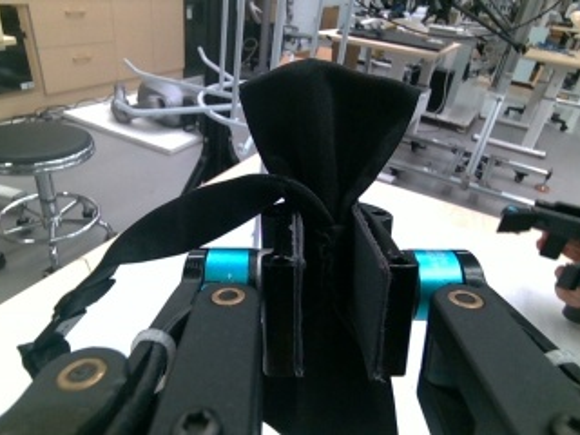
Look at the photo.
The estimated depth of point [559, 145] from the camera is 306.9 centimetres.
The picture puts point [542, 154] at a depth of 273.1 centimetres.
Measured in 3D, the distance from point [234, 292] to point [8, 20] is 278.3 centimetres.
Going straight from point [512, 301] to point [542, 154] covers 278.9 centimetres.
